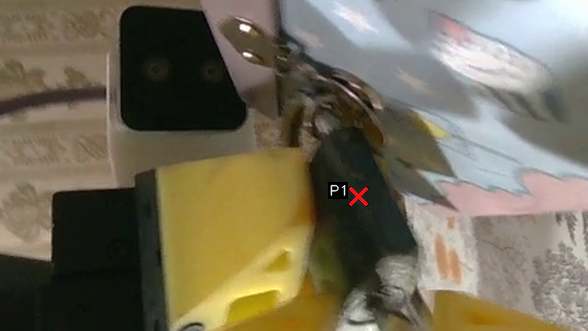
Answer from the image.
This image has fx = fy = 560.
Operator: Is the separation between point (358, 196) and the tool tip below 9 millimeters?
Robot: no
